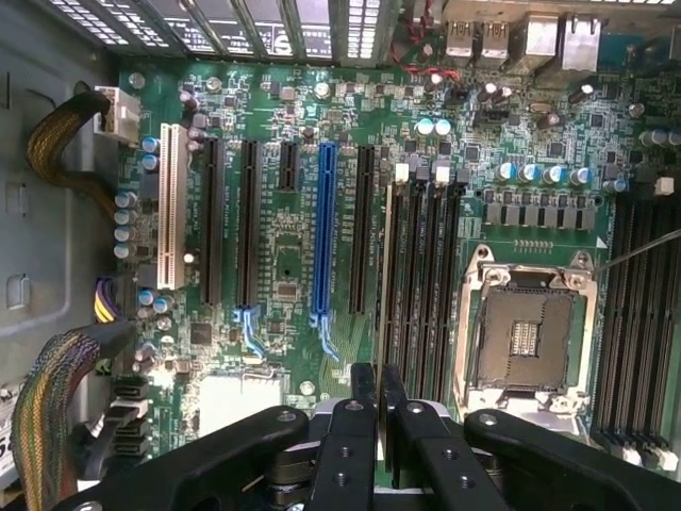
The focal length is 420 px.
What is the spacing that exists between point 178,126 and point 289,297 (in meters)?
0.105

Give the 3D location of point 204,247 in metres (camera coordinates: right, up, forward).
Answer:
(-0.070, 0.007, 0.218)

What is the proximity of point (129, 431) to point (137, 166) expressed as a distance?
145 millimetres

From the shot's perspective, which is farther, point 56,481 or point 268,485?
point 56,481

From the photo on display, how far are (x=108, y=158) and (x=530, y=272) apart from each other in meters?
0.237

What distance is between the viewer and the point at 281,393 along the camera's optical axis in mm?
231

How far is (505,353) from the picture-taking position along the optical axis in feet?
0.764

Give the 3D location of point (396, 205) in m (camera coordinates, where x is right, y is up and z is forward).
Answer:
(0.030, 0.029, 0.224)

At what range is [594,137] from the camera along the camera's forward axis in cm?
22.4

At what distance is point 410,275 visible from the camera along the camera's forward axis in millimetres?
228

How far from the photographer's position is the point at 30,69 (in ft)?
0.562

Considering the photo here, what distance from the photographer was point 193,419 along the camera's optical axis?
9.34 inches

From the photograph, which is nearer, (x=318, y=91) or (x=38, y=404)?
(x=38, y=404)

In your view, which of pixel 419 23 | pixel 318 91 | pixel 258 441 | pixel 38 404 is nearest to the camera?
pixel 258 441

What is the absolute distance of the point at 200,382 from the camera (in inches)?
9.28

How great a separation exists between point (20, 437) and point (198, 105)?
16.8cm

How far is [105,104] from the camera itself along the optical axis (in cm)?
17.9

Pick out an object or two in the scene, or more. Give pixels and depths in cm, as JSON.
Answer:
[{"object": "large green motherboard", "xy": [288, 246], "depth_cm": 22.9}, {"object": "single blue socket", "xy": [325, 229], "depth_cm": 21.7}]
